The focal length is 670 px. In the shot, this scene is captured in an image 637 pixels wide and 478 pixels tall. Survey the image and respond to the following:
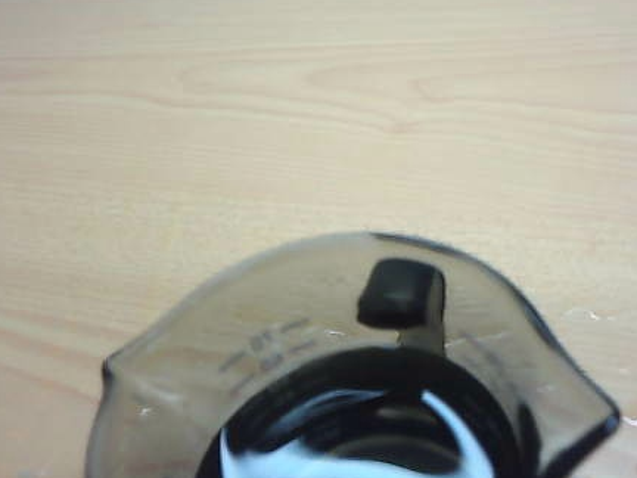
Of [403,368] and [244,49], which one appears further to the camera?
[244,49]

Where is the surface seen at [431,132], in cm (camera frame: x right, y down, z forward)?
(4.1, -3.9, 24.0)

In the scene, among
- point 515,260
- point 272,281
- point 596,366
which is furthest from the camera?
point 515,260

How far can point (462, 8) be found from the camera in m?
0.317

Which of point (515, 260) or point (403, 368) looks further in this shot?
point (515, 260)

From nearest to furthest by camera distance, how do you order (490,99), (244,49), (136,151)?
(490,99), (136,151), (244,49)

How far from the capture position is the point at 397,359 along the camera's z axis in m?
0.115

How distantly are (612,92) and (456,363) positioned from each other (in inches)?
6.60

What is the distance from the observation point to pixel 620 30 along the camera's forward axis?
0.269 meters

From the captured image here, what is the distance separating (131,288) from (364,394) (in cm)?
11.0

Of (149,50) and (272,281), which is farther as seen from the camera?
(149,50)

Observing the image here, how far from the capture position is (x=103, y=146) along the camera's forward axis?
0.281 metres

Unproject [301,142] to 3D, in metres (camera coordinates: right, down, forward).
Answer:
(-0.006, -0.036, 0.253)

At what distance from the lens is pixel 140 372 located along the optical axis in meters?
0.100

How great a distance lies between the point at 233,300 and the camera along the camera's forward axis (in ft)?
0.358

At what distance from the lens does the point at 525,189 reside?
203 millimetres

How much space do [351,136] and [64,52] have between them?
0.205 metres

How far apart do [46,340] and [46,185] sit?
8.9cm

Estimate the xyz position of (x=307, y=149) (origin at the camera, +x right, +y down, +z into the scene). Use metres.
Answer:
(-0.004, -0.033, 0.248)

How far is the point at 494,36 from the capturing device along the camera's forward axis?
28.8 cm

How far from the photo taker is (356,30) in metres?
0.322

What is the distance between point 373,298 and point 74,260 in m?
0.142

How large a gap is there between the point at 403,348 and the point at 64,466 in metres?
0.094
